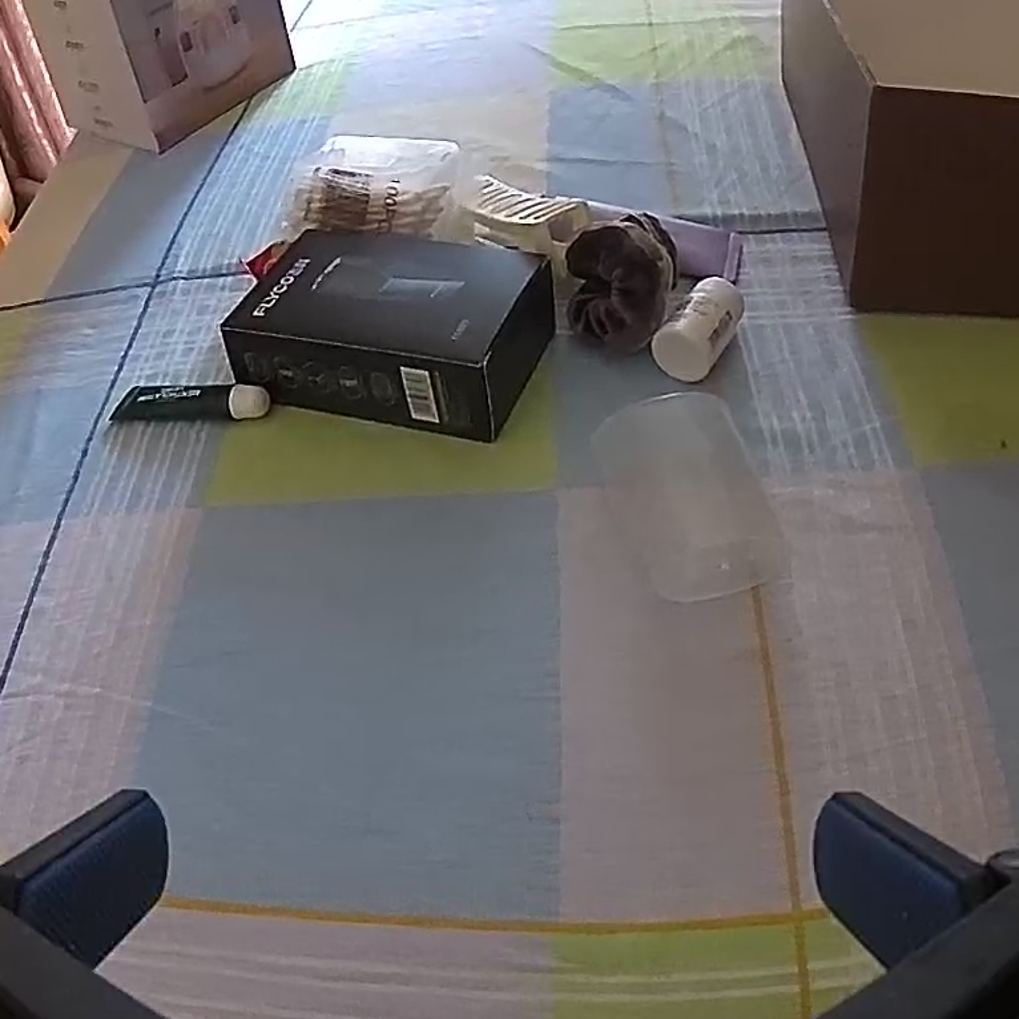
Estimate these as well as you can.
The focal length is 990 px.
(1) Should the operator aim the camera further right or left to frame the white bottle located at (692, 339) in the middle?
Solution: Right
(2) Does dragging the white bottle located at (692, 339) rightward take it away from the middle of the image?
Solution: Yes
